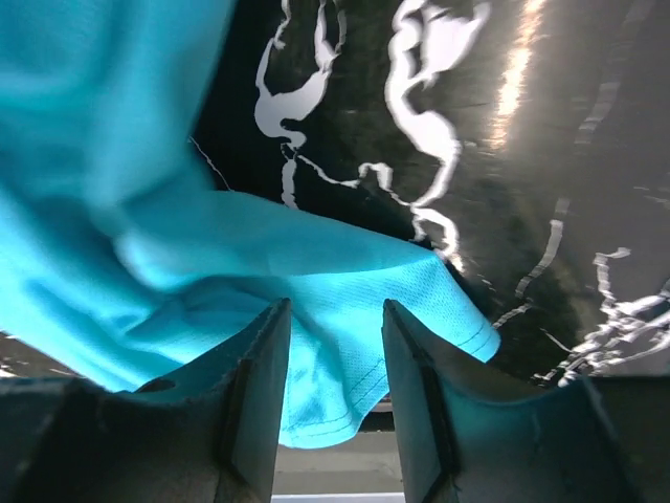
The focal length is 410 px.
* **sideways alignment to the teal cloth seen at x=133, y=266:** 6.5 cm to the left
